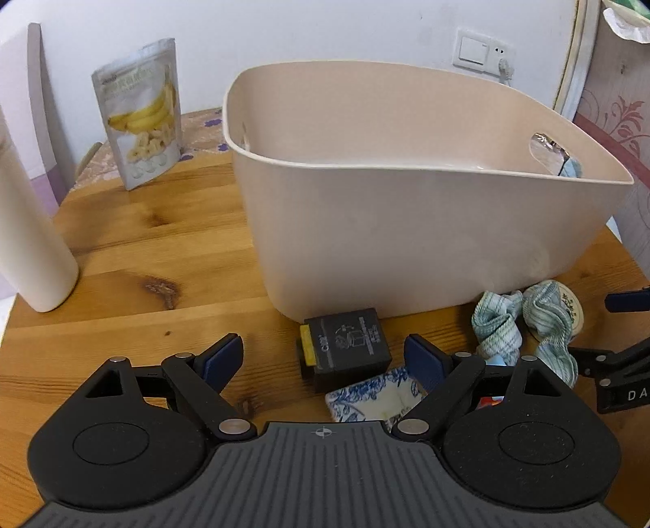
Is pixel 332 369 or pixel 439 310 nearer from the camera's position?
pixel 332 369

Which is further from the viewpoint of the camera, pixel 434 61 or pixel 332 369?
pixel 434 61

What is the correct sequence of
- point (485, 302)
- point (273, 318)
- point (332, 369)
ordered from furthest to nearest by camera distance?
point (273, 318) > point (485, 302) > point (332, 369)

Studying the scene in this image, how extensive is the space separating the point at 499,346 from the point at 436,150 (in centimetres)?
24.2

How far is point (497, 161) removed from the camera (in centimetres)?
30.4

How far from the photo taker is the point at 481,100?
0.872ft

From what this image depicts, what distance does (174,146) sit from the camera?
0.315 metres

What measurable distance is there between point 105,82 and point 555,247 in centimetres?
39.6

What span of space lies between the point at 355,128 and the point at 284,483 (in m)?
0.293

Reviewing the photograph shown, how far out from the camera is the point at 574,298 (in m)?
0.177

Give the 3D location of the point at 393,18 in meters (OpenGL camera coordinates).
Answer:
(0.126, 0.445, -0.399)

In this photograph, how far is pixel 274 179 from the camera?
3.77 inches

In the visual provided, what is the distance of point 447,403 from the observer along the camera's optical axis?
0.068 m

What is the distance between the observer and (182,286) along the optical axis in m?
0.205

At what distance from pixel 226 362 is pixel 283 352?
6.1 cm

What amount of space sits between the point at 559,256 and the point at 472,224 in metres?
0.117

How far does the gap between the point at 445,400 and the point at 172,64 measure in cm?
39.5

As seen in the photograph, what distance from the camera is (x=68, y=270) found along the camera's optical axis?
0.623 ft

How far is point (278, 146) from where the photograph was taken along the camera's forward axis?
0.271 metres

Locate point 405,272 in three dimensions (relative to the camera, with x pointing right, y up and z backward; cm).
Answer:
(3.9, -0.3, -14.1)

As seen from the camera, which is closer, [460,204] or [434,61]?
[460,204]

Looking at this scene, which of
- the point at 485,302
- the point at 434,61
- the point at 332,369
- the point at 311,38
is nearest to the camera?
the point at 332,369

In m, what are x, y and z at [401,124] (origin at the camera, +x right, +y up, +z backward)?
(0.081, 0.145, -0.281)
